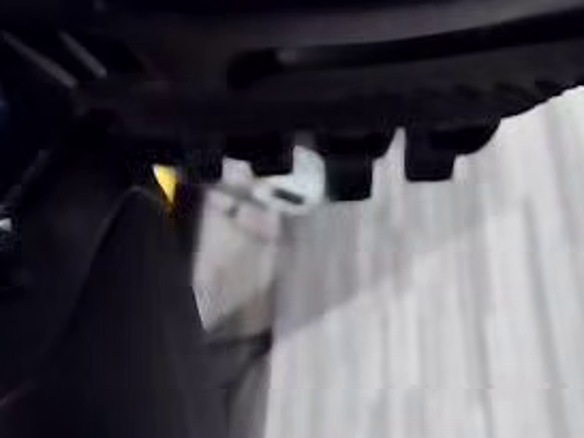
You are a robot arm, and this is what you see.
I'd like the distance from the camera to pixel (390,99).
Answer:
76 mm
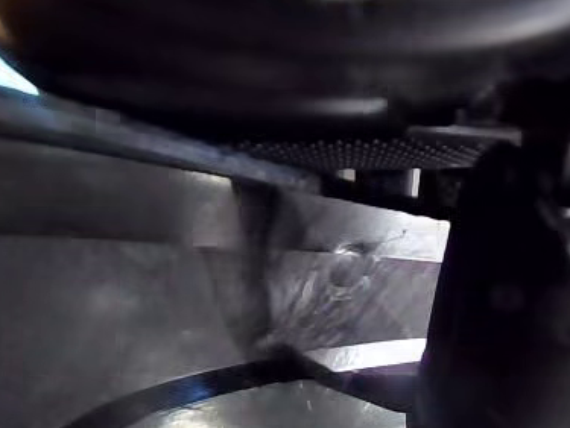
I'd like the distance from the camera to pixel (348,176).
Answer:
89 mm
